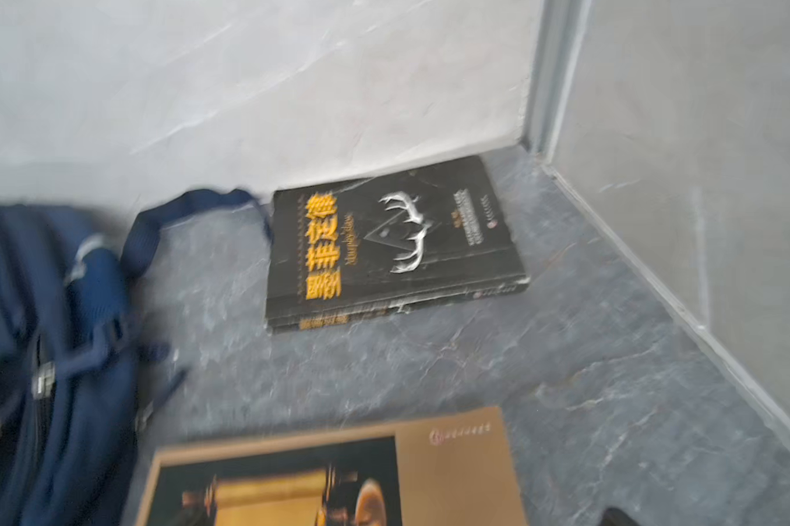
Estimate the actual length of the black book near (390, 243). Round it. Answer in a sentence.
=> Along its longest axis, the black book near (390, 243) measures 20 cm.
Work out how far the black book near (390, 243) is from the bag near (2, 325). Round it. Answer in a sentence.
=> The direct distance between the black book near (390, 243) and the bag near (2, 325) works out to 29 cm.
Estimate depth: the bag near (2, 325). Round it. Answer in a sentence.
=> The bag near (2, 325) has a depth from the camera of 28 cm.
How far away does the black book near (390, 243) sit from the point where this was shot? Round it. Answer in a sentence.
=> The range from the camera to the black book near (390, 243) is 33 cm.
